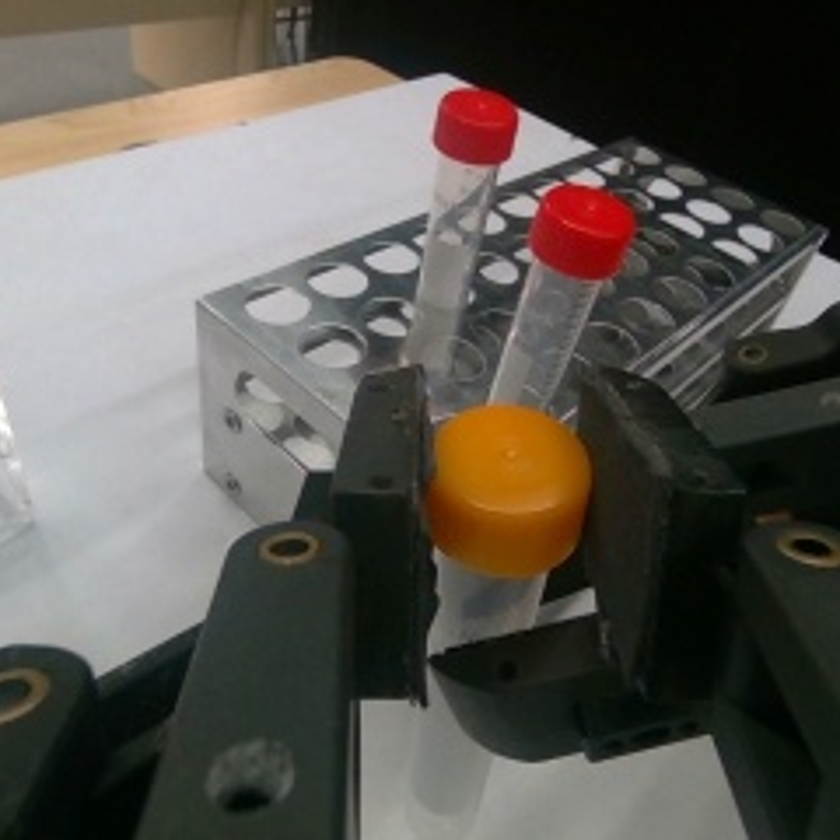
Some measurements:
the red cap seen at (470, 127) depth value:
7.4 in
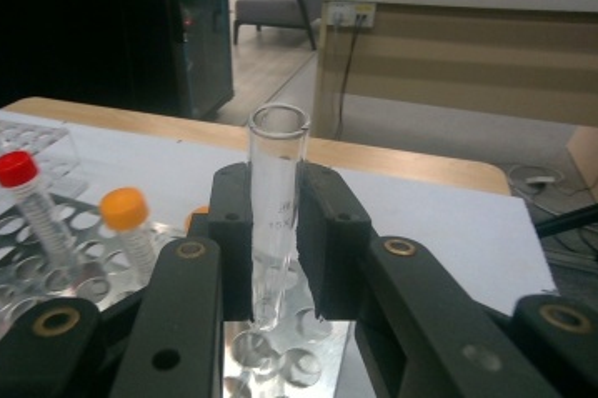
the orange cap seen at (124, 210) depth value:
6.5 in
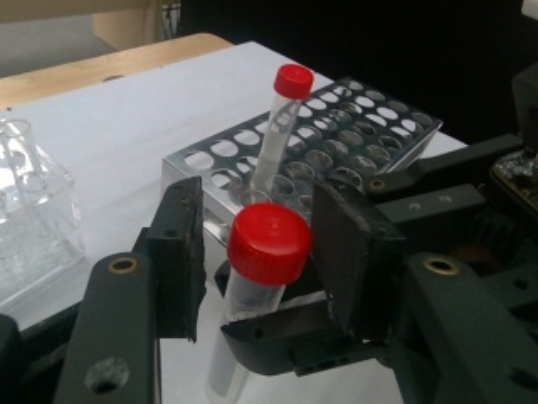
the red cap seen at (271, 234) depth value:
3.6 in
